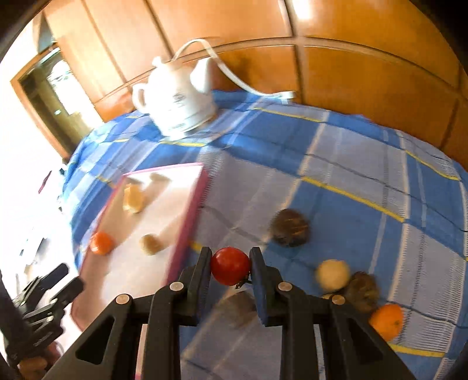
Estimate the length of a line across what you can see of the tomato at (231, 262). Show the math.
True size ≈ 2.5 cm
Edge pixels: (227, 286), (234, 247)
Apparent size = √((234 - 227)² + (286 - 247)²) = 40 px
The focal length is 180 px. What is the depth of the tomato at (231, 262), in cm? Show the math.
Distance from the camera = focal length × true size / apparent size = 180 × 2.5 / 40 = 11.2 cm
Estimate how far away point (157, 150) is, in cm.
37.9
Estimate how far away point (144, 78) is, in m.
0.537
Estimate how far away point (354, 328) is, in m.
0.047
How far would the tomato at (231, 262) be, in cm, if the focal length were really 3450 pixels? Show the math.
Distance from the camera = focal length × true size / apparent size = 3450 × 2.5 / 40 = 215.6 cm
